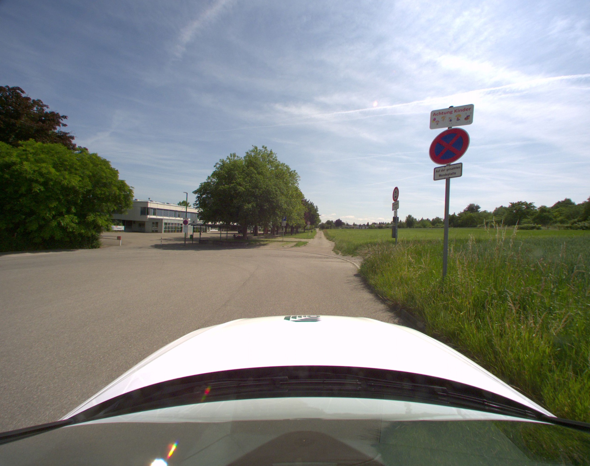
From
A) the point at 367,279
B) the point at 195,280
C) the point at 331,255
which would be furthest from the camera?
the point at 331,255

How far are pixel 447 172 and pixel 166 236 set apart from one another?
159 feet

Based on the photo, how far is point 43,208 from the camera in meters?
16.5

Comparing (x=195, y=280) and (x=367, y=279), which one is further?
(x=195, y=280)

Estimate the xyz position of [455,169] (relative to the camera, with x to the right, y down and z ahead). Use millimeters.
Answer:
(2595, -1017, 3667)

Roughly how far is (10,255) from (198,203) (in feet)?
48.4

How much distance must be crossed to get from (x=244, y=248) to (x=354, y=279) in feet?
56.2

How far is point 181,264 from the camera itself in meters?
11.5

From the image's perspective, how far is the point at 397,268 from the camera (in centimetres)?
515

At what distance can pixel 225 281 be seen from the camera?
7123 mm

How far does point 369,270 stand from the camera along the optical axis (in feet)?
21.8

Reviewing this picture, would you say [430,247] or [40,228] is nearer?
[430,247]

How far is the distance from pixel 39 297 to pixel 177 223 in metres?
61.5

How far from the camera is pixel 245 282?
6.90 metres

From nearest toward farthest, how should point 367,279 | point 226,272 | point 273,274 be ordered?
1. point 367,279
2. point 273,274
3. point 226,272

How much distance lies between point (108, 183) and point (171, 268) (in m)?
18.1

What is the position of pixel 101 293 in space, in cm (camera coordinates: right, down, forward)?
(-525, 163, 587)

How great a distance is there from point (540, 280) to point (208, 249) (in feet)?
73.4

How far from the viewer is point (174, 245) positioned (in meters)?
25.6

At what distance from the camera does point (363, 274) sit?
7.20 m

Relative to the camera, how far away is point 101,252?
19.4m

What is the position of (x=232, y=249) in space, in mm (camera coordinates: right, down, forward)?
(-6457, 1731, 21426)

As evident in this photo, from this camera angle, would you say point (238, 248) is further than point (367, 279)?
Yes
